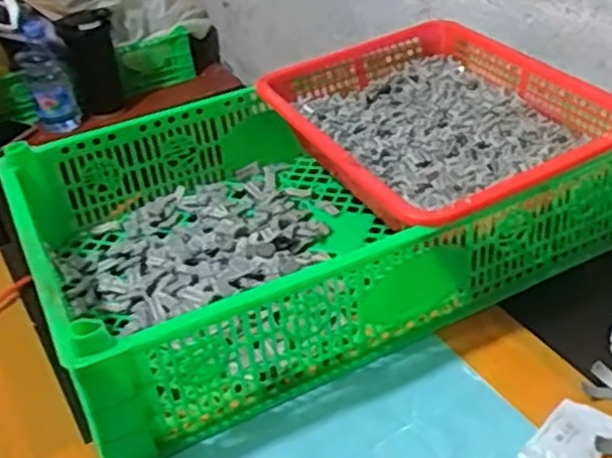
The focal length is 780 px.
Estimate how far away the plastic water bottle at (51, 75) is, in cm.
136.3
